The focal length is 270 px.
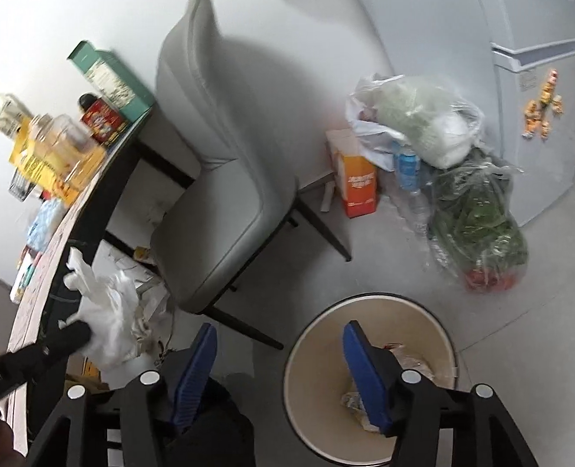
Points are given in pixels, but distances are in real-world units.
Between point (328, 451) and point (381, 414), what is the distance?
0.982 ft

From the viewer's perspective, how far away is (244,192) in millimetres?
640

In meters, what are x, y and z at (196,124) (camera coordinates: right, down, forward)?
(-0.270, -0.336, 0.725)

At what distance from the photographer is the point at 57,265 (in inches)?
9.50

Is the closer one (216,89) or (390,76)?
(216,89)

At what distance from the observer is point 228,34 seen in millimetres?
636

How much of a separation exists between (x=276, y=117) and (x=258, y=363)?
86.0cm

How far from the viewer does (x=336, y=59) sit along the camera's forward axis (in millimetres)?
735

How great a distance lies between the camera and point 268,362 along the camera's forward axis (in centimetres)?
83.1

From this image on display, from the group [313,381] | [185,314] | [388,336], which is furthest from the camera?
[185,314]

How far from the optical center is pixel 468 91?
1.485 feet

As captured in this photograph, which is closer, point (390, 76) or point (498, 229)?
point (498, 229)

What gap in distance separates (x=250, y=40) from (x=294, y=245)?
2.543ft

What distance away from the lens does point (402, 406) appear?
62mm

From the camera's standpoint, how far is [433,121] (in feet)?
1.604

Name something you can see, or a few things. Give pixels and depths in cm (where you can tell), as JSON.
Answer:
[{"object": "bin", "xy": [370, 296], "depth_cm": 35.5}, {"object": "cluttered table", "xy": [62, 242], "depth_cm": 27.0}, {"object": "orange box", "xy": [359, 186], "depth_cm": 86.4}, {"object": "dark-clothed leg", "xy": [209, 437]}, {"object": "fridge", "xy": [539, 112]}, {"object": "grey chair", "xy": [227, 168], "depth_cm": 77.6}]

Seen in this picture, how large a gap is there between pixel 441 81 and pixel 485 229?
38.9 cm

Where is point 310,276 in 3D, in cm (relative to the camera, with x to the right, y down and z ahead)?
(8.2, 15.2, 94.2)
